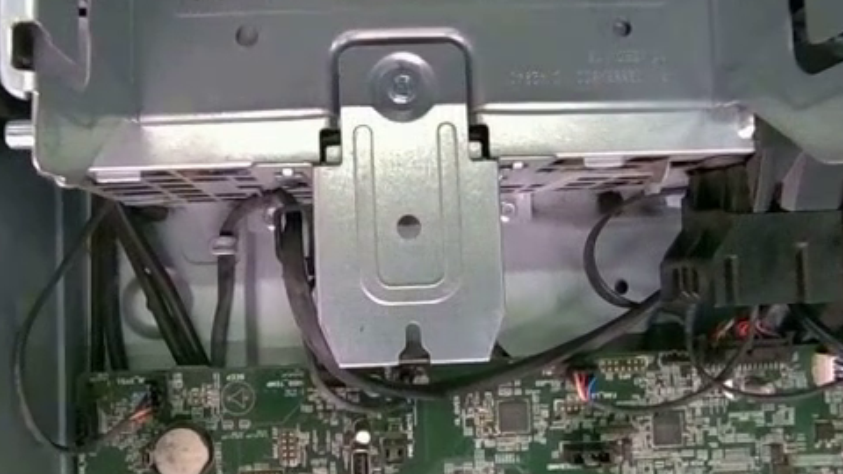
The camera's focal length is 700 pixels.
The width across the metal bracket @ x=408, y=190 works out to 0.047 m.
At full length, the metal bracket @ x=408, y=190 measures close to 0.081 m.
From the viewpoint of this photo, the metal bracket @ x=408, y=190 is 0.181 m away.
